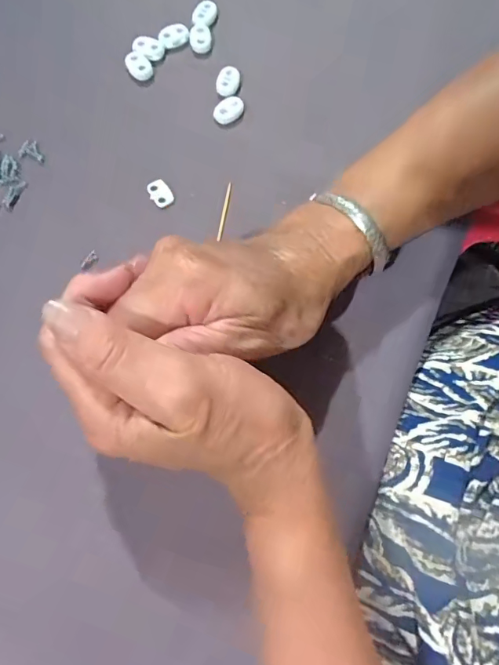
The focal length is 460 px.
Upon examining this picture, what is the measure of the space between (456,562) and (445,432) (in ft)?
0.210

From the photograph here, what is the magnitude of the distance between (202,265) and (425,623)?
0.206 m

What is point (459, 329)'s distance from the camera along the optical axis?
31.7 cm

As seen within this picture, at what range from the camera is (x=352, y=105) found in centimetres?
115.0

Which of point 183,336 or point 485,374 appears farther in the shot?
point 485,374

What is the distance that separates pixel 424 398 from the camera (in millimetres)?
275

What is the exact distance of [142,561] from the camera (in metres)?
0.233

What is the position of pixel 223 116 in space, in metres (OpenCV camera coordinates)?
(-0.017, -0.143, 0.307)

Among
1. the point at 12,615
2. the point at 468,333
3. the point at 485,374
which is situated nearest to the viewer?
the point at 485,374

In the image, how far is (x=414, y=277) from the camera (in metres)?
0.286

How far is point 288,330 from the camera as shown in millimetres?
208

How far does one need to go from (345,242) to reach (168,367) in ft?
0.378

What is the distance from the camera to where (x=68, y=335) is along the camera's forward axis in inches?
6.77

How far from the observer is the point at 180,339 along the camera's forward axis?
183mm

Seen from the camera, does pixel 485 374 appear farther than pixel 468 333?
No

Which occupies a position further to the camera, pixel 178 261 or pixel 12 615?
pixel 12 615

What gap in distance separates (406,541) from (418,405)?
75 mm

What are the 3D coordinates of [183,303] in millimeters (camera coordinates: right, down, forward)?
(-26, -12, 186)

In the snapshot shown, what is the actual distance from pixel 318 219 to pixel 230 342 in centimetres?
8.7

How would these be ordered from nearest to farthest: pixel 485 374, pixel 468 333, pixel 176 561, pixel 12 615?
pixel 176 561, pixel 485 374, pixel 468 333, pixel 12 615

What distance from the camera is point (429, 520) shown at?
0.241 m

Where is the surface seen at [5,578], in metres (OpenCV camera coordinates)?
(-0.289, 0.291, 0.548)

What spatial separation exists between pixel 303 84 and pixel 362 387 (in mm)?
997
